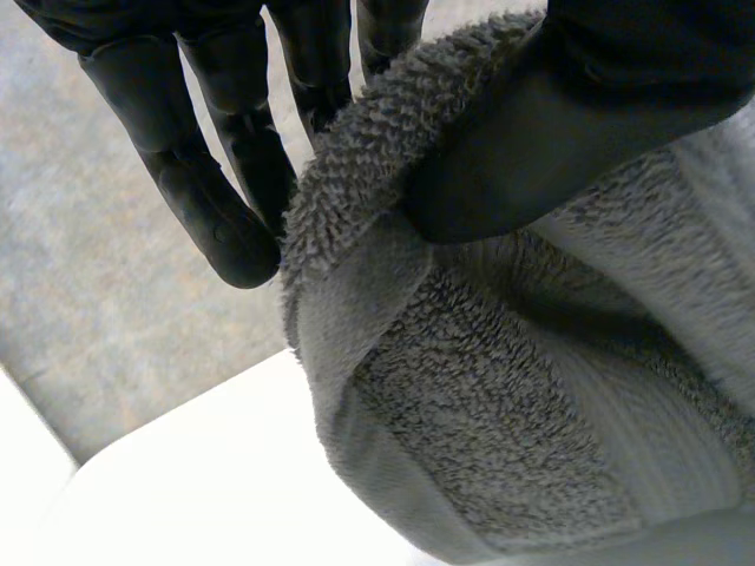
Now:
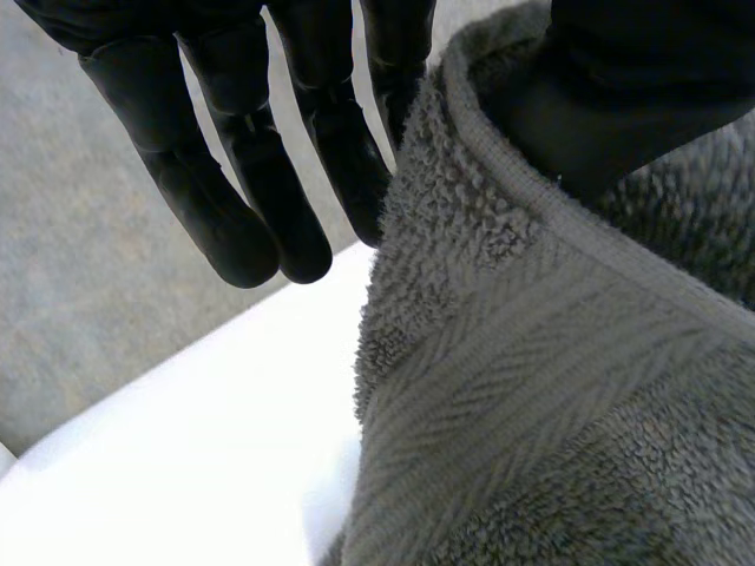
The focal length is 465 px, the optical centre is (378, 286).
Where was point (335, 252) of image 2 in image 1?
hidden
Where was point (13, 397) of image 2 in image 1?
[80, 412]
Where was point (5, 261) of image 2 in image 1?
[85, 293]
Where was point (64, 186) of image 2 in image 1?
[139, 231]
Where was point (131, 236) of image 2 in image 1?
[192, 277]
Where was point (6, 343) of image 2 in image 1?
[79, 365]
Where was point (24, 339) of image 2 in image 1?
[93, 361]
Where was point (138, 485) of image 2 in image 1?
[193, 516]
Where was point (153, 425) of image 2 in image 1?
[204, 457]
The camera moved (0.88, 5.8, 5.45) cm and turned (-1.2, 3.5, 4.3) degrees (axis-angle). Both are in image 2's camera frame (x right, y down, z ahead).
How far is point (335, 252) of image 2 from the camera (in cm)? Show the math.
Match in image 1: hidden, so can't triangulate
Depth ~ 67.1 cm
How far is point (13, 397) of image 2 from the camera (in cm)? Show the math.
Match in image 1: (80, 412)
Lens distortion: small
Without the rotation = (80, 412) rotated by (1.2, -3.5, -4.3) degrees = (51, 430)
Shift in x = 51 - 13 = 38 px
Pixels from centre = 51 - 378 = -327 px
Depth = (focal length * move right - pixels from centre * move ahead) / shift = (465 * 0.88 - (-327) * 5.45) / 38 = (409.2 - (-1782.15)) / 38 = 2191.35 / 38 = 57.7 cm
